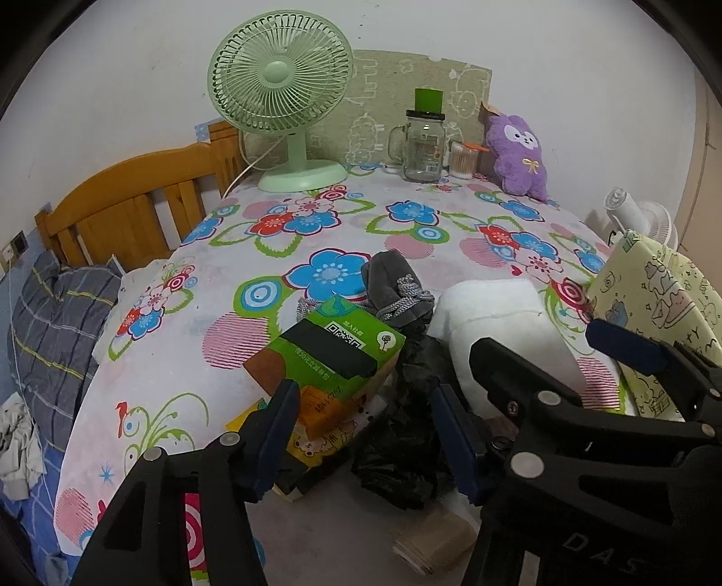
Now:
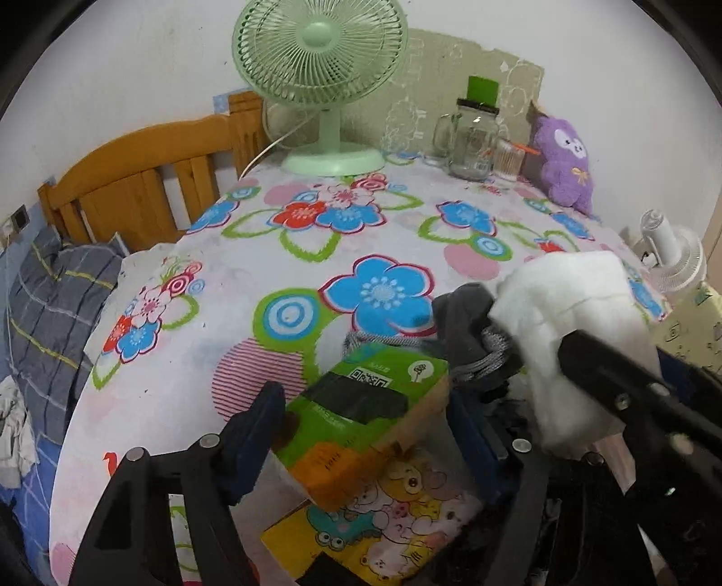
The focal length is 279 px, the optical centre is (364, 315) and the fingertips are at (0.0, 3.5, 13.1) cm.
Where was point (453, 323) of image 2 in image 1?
[373, 277]
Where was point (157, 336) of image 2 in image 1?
[161, 319]
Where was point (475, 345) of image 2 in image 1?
[391, 292]
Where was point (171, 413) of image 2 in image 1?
[171, 366]
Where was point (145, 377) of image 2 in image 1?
[152, 345]
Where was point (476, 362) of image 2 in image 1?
[392, 304]
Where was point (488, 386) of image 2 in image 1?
[402, 322]
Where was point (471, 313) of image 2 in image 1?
[388, 269]
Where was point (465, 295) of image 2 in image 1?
[383, 257]
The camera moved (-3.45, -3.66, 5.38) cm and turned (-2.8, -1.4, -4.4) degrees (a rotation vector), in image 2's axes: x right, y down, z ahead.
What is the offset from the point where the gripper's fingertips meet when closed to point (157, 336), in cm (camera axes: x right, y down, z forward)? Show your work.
In image 1: (161, 319)
Lens distortion: too large to triangulate
Estimated depth: about 15.8 cm
Right of the camera: about -14.7 cm
Down from the camera: about 1.5 cm
Offset = (right, down, depth) - fingertips = (-14.7, 1.5, 15.8) - (0.0, 3.5, 13.1) = (-14.7, -2.0, 2.7) cm
Would closing now pinch that exact spot? no
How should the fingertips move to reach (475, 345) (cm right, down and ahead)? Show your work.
In image 1: (391, 292)
Lens distortion: too large to triangulate
Estimated depth: about 12.4 cm
Right of the camera: about 5.3 cm
Down from the camera: about 1.4 cm
Offset = (right, down, depth) - fingertips = (5.3, 1.4, 12.4) - (0.0, 3.5, 13.1) = (5.3, -2.1, -0.7) cm
Would closing now pinch that exact spot? no
